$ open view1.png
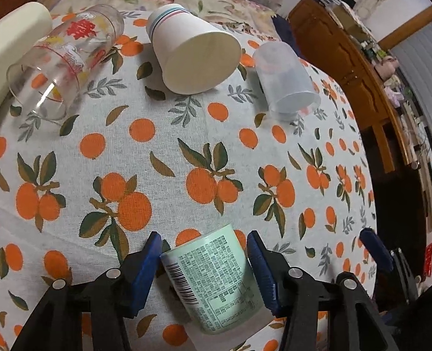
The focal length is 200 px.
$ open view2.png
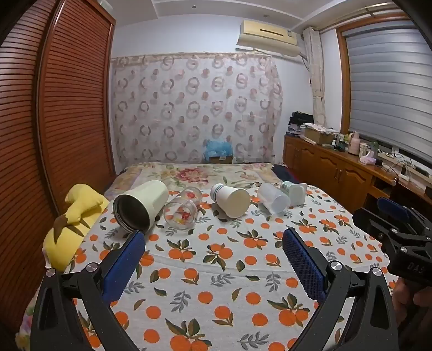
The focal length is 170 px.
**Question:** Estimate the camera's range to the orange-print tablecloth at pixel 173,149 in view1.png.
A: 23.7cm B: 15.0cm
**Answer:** B

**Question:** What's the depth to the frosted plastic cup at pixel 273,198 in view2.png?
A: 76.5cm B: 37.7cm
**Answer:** B

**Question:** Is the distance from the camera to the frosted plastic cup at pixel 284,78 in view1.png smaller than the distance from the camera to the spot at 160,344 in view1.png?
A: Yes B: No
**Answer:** B

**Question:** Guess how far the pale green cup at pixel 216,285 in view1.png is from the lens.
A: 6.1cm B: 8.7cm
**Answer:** B

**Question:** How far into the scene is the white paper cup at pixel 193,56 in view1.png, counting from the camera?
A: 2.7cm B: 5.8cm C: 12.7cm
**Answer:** C

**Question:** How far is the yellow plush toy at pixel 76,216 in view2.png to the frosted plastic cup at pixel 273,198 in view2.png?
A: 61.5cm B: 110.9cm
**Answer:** A

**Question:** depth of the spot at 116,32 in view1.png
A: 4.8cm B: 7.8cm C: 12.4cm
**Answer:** C

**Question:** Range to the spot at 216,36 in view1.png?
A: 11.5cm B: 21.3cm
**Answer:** A

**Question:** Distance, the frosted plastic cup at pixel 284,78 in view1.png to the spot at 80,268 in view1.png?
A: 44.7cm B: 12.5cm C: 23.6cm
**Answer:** C

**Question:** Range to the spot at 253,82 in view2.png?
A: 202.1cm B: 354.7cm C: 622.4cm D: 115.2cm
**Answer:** A

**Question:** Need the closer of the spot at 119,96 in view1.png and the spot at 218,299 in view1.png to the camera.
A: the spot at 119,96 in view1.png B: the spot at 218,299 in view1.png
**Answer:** B

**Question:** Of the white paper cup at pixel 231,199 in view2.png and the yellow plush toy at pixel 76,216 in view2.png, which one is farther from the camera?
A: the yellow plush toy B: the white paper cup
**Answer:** A

